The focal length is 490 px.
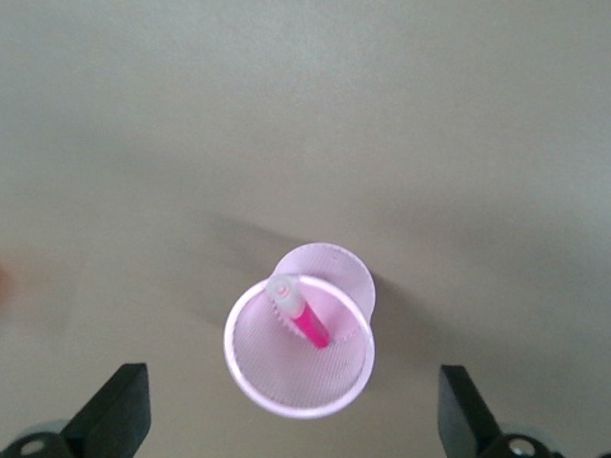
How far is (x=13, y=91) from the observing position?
1.307ft

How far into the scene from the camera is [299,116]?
1.183 ft

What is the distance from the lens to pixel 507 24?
0.322 metres

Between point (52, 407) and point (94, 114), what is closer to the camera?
point (94, 114)

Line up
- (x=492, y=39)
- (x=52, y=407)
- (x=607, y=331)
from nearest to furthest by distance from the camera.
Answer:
(x=492, y=39) < (x=607, y=331) < (x=52, y=407)

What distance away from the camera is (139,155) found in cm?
39.0

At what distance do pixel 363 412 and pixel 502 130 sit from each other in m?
0.243

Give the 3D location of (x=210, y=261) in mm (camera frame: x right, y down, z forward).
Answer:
(-75, 26, 397)

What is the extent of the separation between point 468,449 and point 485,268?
25.7 centimetres

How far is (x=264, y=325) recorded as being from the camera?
36.2 cm

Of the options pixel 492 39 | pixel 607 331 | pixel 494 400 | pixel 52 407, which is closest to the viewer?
pixel 492 39

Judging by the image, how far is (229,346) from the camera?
0.305 m

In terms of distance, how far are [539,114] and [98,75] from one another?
0.329 metres

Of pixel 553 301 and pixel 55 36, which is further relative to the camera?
pixel 55 36

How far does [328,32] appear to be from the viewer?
13.57 inches

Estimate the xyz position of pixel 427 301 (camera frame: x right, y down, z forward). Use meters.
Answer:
(0.092, 0.054, 0.371)

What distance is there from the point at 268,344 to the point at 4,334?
258 mm

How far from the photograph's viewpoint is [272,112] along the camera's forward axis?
0.364 metres

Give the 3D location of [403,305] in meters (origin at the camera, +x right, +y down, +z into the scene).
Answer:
(0.075, 0.058, 0.374)

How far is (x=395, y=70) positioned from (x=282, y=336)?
21.2cm

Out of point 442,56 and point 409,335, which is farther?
point 409,335

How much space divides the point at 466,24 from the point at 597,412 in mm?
301

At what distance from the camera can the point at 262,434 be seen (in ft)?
1.376
